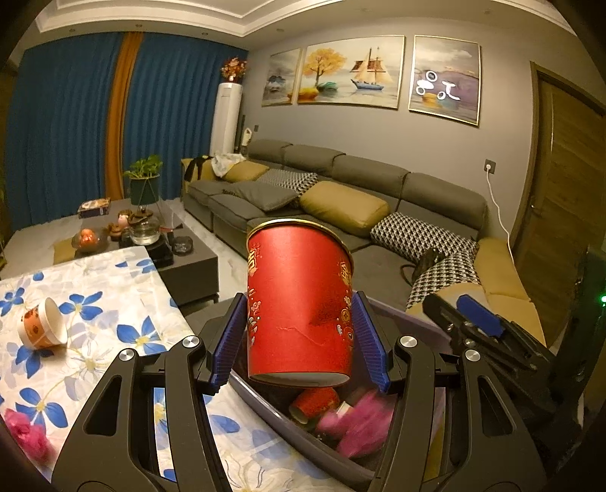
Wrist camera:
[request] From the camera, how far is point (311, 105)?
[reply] 2.11m
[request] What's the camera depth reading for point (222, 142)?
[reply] 2.77m
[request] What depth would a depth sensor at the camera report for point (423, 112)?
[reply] 1.41m
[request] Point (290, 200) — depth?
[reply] 1.72m
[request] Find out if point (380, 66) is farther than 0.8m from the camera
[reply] Yes
